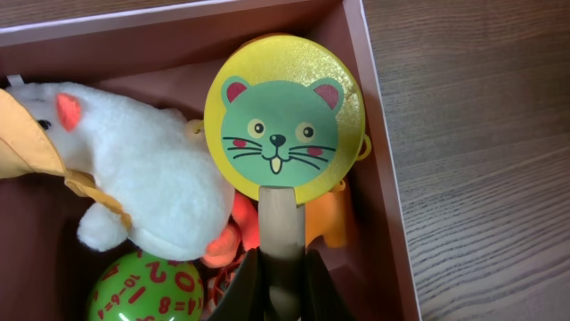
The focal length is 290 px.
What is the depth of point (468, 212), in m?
0.28
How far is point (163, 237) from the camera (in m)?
0.14
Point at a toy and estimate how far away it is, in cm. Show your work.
Location: (119, 141)
Endpoints: (96, 89), (178, 259)
Apparent size = √((178 − 96)² + (259 − 89)²) = 189 px
True size ≈ 10.1 cm
Depth = focal length × true size ÷ apparent size = 290 × 10.1 ÷ 189 = 15.5 cm
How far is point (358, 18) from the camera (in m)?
0.14
